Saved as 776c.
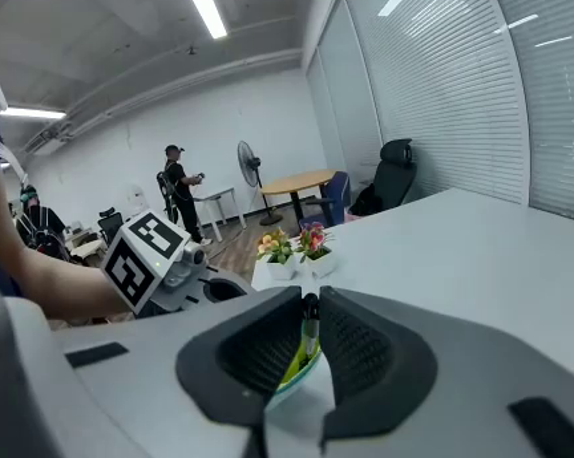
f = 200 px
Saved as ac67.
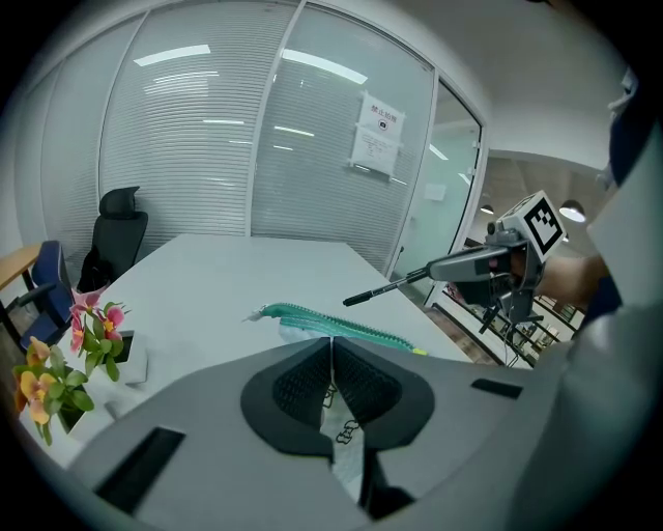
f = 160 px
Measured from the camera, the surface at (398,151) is 2.9 feet away.
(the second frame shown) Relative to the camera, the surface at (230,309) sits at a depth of 1.1 feet.
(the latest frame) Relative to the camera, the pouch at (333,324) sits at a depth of 0.4 feet.
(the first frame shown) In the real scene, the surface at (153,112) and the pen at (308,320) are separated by 14.8 feet, point to point.
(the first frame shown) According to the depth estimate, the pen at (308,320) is 0.4 feet from the camera.
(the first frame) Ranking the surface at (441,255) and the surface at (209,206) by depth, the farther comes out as the surface at (209,206).
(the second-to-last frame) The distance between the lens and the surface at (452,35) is 1.4 feet.
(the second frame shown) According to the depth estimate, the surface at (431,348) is 1.1 feet from the camera.
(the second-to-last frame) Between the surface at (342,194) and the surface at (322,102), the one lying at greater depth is the surface at (322,102).
